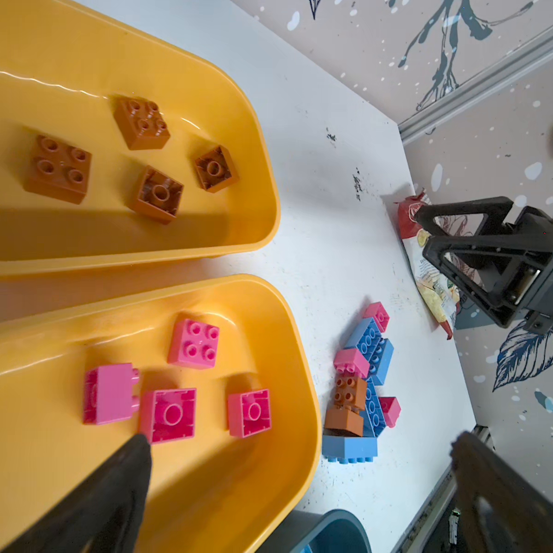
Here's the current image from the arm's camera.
If the picture were gradually cropped from its right side, which of the pink lego at pixel 110,400 or the studded pink cube at pixel 196,337 would survive longer? Answer: the pink lego
Which way, right or left in the camera view, would the small brown lego at pixel 61,162 need to slide to close the horizontal gap with the studded pink cube at pixel 196,337? Answer: right
Which of the small brown lego at pixel 61,162 or the pink lego at pixel 110,400 has the larger y coordinate if y increases upward in the image? Answer: the small brown lego
To come at the pink lego at pixel 110,400 from its side facing the gripper, should you approach it from its left or right, in the camera's view? Answer: right
If a level laser beam moves upward across the image from its bottom, which of the pink lego at pixel 110,400 or the small brown lego at pixel 61,162 does it cross first? Answer: the pink lego
